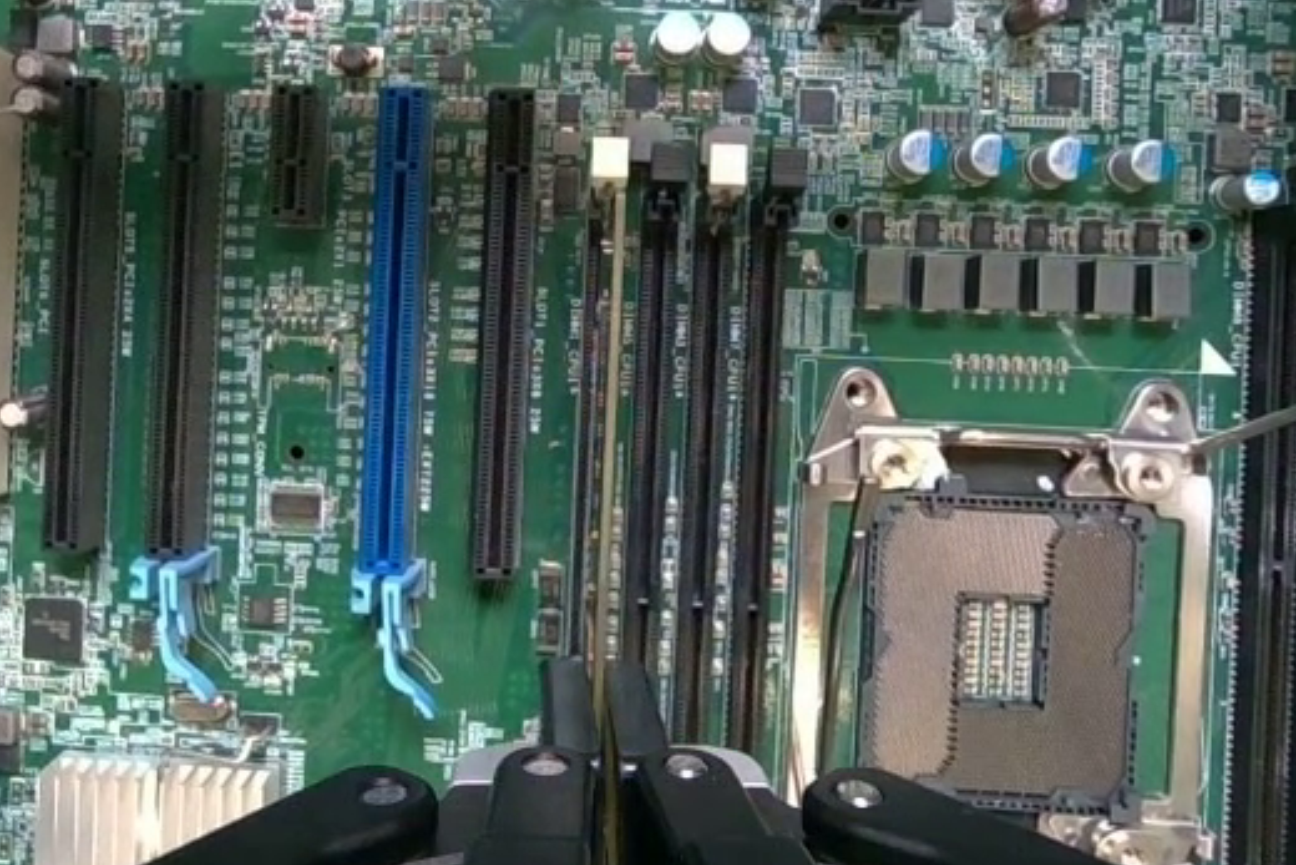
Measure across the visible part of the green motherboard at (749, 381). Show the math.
True size: about 23.8 cm
Endpoints: (7, 385), (1241, 380)
Size in pixels = sqrt((1241 - 7)^2 + (385 - 380)^2) = 1234 px
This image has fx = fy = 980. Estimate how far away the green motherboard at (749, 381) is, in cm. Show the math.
Depth = focal length * true size / size in pixels = 980 * 23.8 / 1234 = 18.9 cm
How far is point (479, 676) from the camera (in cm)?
19.0
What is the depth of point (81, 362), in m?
0.186
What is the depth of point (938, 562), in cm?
18.4
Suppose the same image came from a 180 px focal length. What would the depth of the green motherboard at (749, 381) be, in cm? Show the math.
Depth = focal length * true size / size in pixels = 180 * 23.8 / 1234 = 3.5 cm
